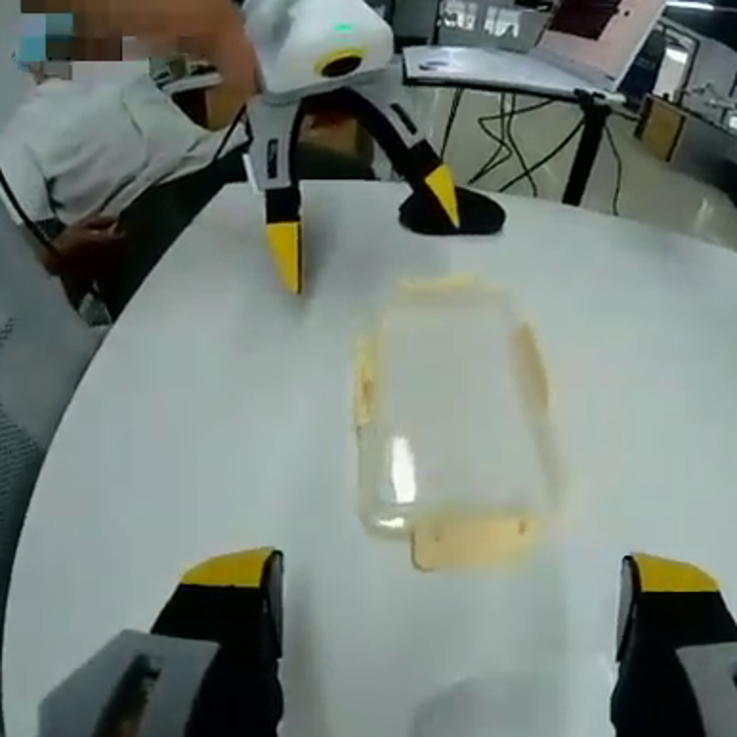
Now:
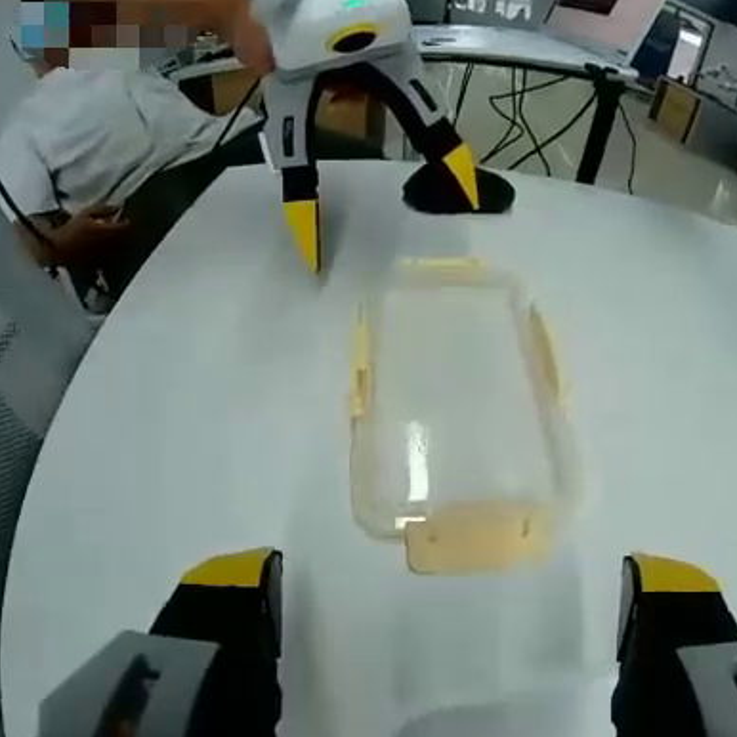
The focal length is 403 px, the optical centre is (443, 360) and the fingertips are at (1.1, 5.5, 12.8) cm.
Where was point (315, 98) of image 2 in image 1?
[299, 122]
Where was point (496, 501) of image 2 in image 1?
[492, 502]
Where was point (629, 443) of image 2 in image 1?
[616, 449]
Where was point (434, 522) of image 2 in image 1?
[436, 522]
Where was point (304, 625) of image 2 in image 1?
[306, 621]
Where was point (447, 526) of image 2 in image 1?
[449, 525]
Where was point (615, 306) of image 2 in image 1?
[602, 323]
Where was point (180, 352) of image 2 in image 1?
[183, 364]
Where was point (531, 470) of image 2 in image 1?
[525, 474]
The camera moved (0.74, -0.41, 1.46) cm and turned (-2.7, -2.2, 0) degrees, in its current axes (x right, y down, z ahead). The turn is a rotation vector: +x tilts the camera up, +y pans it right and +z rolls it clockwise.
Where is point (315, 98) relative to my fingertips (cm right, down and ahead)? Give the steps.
In image 1: (299, 122)
Lens distortion: too large to triangulate
Estimated depth ≈ 20.5 cm
Right of the camera ≈ -8.0 cm
Down from the camera ≈ -16.5 cm
Offset = (right, down, depth) − fingertips = (-8.0, -16.5, 20.5) − (1.1, 5.5, 12.8) = (-9.1, -22.0, 7.7) cm
Between the fingers? no
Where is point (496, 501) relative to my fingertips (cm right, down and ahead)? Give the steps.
In image 1: (492, 502)
Lens distortion: small
Without the rotation = (492, 502) rotated by (2.7, 2.2, 0) degrees = (507, 482)
Disparity in y = 482 − 501 = -19 px
Pixels from centre = 482 − 360 = 122 px
Depth = (focal length × move down − pixels from centre × move ahead) / disparity = (403 × (-0.41) − 122 × 1.46) / (-19) = (-165.23 − 178.12) / (-19) = -343.35 / (-19) = 18.1 cm
Right of the camera ≈ 2.5 cm
Down from the camera ≈ 6.7 cm
Offset = (right, down, depth) − fingertips = (2.5, 6.7, 18.1) − (1.1, 5.5, 12.8) = (1.4, 1.2, 5.3) cm
Between the fingers? no
